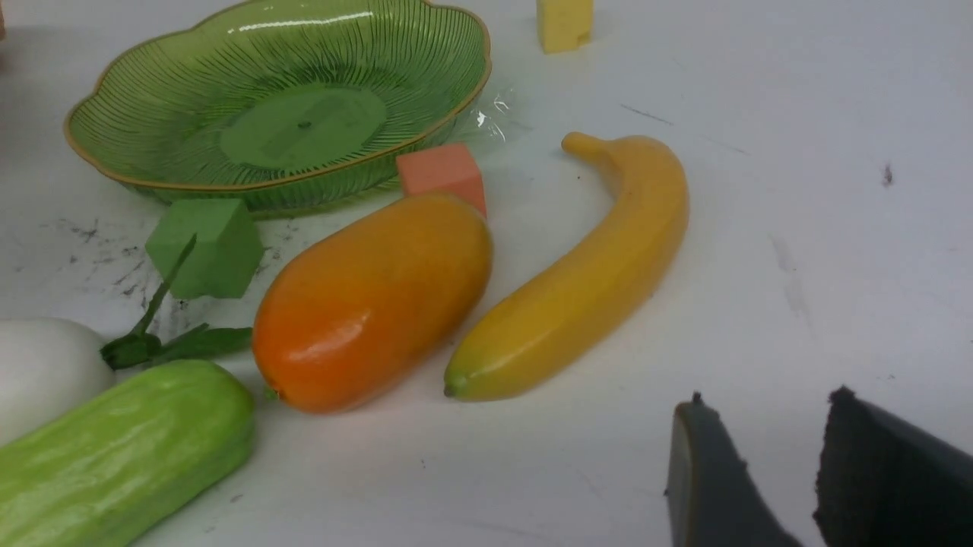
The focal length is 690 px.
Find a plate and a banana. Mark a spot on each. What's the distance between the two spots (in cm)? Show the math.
Plate: at (191, 162), depth ≈ 41.4 cm
Banana: at (585, 282), depth ≈ 27.5 cm
Gap in the image plane ≈ 23.1 cm
Depth gap = 41.4 - 27.5 = 13.9 cm
Total distance = sqrt(gap in the image plane^2 + depth gap^2) = sqrt(23.1^2 + 13.9^2) = 27.0 cm
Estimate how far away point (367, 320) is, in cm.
24.1
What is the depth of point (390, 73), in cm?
47.4
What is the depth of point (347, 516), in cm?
23.9
